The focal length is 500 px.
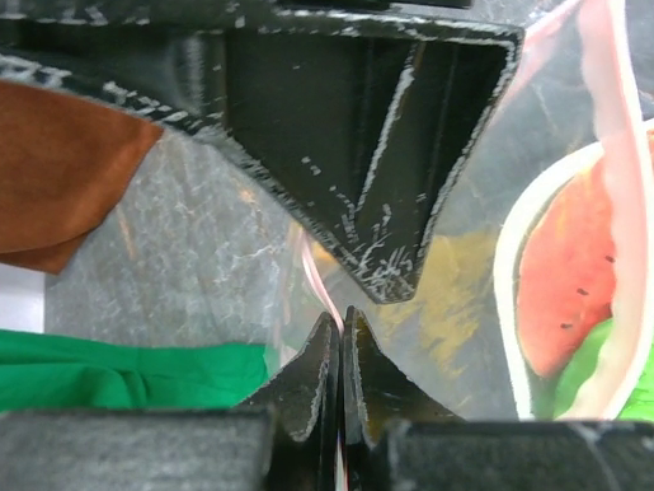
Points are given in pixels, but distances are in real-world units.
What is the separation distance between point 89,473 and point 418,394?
0.06 m

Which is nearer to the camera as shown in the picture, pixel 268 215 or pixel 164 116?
pixel 164 116

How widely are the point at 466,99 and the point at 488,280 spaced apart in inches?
10.77

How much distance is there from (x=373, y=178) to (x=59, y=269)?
1.954ft

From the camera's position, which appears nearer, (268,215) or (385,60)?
(385,60)

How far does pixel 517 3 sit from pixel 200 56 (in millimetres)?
387

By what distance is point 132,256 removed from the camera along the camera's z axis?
0.57 m

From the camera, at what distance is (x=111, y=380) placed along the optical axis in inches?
18.37

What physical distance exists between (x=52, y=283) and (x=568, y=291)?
61.0 cm

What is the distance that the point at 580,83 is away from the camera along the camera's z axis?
355mm

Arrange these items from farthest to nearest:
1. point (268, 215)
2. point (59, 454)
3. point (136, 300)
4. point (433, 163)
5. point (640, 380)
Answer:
point (136, 300) → point (268, 215) → point (640, 380) → point (433, 163) → point (59, 454)

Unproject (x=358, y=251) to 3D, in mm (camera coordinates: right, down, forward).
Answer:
(8, 1, 126)

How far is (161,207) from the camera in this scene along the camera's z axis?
21.95 inches

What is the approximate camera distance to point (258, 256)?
0.48 m

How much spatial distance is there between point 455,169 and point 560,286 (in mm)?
157

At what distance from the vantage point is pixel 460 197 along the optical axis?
1.266 feet

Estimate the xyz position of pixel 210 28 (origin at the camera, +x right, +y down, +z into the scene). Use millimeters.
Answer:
(-18, -33, 77)

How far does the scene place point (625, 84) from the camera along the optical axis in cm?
33.4

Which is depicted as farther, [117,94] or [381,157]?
[381,157]

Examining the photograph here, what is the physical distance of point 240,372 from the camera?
1.461 ft

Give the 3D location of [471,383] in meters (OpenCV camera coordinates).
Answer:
(0.106, 0.101, 0.356)

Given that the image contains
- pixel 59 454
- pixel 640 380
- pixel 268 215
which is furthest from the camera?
pixel 268 215

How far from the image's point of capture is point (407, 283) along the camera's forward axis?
0.14 m
